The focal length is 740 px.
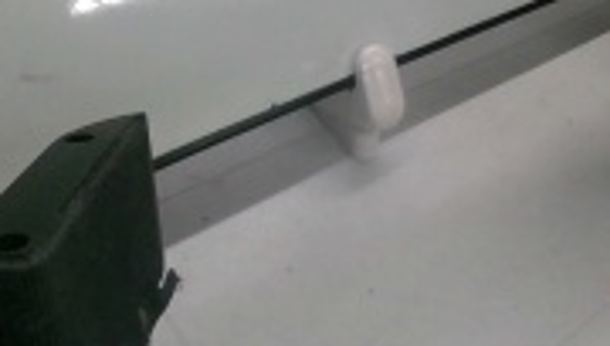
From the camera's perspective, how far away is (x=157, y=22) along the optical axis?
16.6 cm

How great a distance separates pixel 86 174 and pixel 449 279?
13.3 centimetres

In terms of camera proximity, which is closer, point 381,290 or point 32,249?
point 32,249

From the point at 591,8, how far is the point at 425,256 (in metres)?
0.151

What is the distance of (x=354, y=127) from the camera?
212 millimetres

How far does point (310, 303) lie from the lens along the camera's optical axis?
0.187 meters

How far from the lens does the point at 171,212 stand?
0.196 meters

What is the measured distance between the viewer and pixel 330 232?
202mm

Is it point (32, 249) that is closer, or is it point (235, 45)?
point (32, 249)

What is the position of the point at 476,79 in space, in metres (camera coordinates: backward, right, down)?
(-0.253, 0.059, -0.032)

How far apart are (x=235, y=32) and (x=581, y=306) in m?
0.122

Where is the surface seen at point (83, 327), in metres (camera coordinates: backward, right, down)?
(-0.080, -0.024, 0.017)

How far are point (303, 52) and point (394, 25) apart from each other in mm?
32

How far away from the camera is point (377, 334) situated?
0.186 m

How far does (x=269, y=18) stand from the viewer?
183 mm

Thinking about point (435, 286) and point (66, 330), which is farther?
point (435, 286)

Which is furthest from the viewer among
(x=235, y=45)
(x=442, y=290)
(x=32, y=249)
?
(x=442, y=290)

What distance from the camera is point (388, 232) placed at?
20.6cm

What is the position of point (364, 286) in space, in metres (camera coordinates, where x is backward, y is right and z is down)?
(-0.194, 0.016, 0.030)

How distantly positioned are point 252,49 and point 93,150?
92 mm

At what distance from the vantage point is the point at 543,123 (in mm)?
248

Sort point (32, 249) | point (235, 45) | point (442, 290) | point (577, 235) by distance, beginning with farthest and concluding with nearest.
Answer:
point (577, 235) > point (442, 290) > point (235, 45) > point (32, 249)

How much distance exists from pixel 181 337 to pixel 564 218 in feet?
0.404
